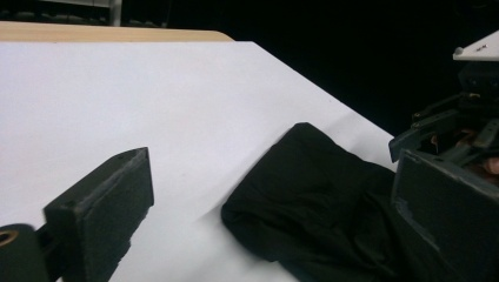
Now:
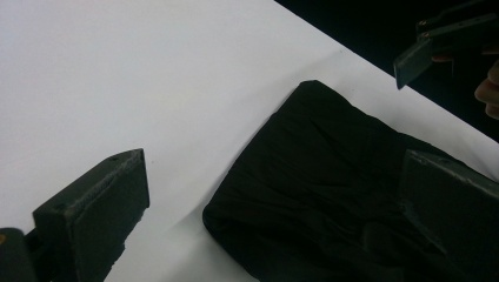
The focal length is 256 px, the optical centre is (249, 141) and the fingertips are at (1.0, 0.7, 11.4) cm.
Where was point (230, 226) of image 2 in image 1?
[242, 217]
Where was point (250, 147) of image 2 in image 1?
[256, 168]
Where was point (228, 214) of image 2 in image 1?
[243, 207]
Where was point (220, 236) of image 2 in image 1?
[233, 227]
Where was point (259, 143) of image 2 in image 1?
[262, 165]
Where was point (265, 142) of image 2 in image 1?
[267, 165]
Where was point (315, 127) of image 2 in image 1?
[306, 157]
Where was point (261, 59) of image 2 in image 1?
[265, 104]
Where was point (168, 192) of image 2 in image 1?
[194, 195]
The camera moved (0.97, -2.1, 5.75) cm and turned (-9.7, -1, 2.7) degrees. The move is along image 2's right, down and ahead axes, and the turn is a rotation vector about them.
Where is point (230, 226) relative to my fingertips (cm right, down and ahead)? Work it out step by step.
In image 1: (242, 217)
Lens distortion: small
With the camera's turn undone = (242, 217) rotated by (9.7, 1, -2.7) degrees = (249, 172)
Disparity in y = 172 - 226 = -54 px
Pixels from centre = 172 - 141 = 31 px
Depth = (focal length * move down - pixels from centre * move ahead) / disparity = (256 * (-2.1) - 31 * 5.75) / (-54) = (-537.6 - 178.25) / (-54) = -715.85 / (-54) = 13.3 cm
Right of the camera = (x - centre x) * depth / focal length = (230 - 249) * 13.3 / 256 = -1.0 cm
Down from the camera = (y - centre y) * depth / focal length = (226 - 141) * 13.3 / 256 = 4.4 cm
Offset = (right, down, depth) - fingertips = (-1.0, 4.4, 13.3) - (1.0, 0.7, 11.4) = (-2.0, 3.7, 1.9) cm
Between the fingers? no
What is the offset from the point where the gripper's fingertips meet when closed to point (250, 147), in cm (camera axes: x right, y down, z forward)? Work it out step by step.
In image 1: (256, 168)
Lens distortion: small
With the camera's turn undone = (256, 168) rotated by (9.7, 1, -2.7) degrees = (261, 124)
Disparity in y = 124 - 147 = -23 px
Pixels from centre = 124 - 141 = -17 px
Depth = (focal length * move down - pixels from centre * move ahead) / disparity = (256 * (-2.1) - (-17) * 5.75) / (-23) = (-537.6 - (-97.75)) / (-23) = -439.85 / (-23) = 19.1 cm
Right of the camera = (x - centre x) * depth / focal length = (250 - 249) * 19.1 / 256 = 0.1 cm
Down from the camera = (y - centre y) * depth / focal length = (147 - 141) * 19.1 / 256 = 0.4 cm
Offset = (right, down, depth) - fingertips = (0.1, 0.4, 19.1) - (1.0, 0.7, 11.4) = (-0.9, -0.3, 7.7) cm
Between the fingers? no
